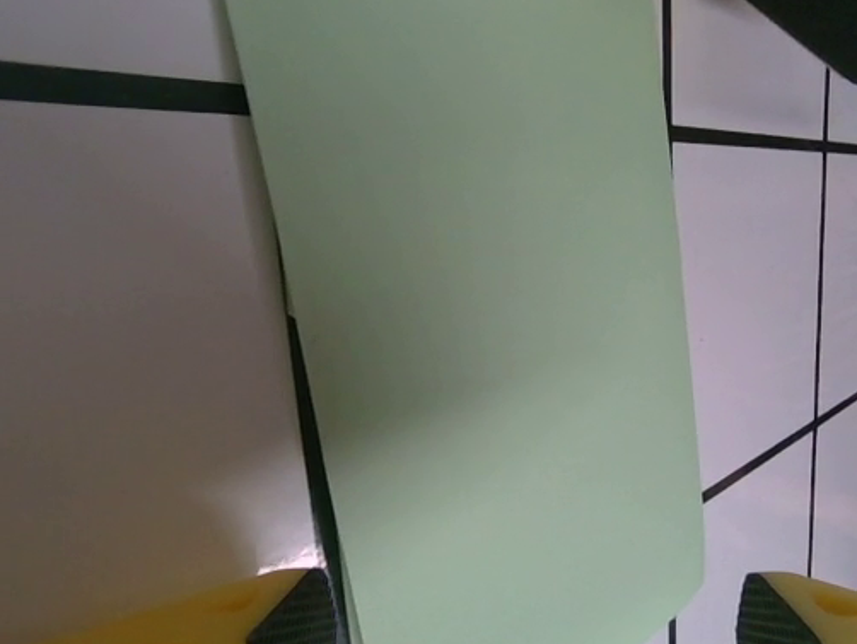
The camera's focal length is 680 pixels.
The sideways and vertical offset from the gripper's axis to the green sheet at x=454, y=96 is 0.014 metres to the left and 0.061 metres up.
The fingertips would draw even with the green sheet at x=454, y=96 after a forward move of 0.054 metres.
